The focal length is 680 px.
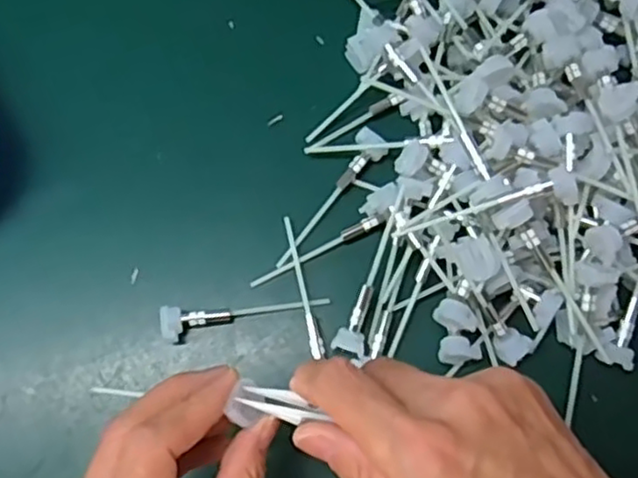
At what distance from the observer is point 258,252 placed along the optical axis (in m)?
0.364

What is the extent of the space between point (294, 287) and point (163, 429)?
0.132 meters

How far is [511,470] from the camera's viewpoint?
0.713 feet

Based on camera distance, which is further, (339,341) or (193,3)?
(193,3)

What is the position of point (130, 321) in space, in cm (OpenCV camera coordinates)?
(-9.9, 4.3, 35.8)

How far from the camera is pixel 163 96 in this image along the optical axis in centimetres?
39.9

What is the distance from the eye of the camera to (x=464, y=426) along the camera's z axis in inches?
8.62

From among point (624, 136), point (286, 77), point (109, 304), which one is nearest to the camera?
point (624, 136)

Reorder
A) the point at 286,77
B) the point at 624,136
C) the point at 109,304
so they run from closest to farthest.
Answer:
the point at 624,136 → the point at 109,304 → the point at 286,77

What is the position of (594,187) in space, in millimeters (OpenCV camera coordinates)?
(133, -25, 329)

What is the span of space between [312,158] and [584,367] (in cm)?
17.7

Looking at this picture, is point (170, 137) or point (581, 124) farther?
point (170, 137)

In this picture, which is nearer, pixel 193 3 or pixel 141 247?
pixel 141 247

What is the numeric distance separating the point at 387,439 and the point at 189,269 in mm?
178

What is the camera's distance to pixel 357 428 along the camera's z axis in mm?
229

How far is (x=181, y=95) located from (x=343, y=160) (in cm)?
10.6

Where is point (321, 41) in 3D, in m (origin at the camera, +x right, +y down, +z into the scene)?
(0.001, -0.116, 0.398)

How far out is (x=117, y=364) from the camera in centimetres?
35.1

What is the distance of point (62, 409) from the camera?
0.345 meters

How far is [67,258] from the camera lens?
36.4 cm

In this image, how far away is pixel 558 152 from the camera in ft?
1.078

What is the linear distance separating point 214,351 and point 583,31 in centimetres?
25.2

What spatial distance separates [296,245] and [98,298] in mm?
108
